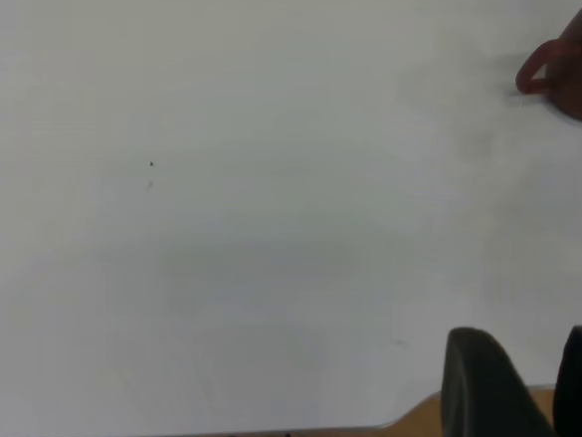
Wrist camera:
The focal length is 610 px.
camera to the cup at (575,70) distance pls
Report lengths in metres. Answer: 0.530 metres
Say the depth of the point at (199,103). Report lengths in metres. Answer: 0.580 metres
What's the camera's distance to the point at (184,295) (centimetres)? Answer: 49.1 centimetres
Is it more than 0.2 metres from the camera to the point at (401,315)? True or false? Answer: true
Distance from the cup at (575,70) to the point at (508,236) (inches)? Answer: 6.1 inches
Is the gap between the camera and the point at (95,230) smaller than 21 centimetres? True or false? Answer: false
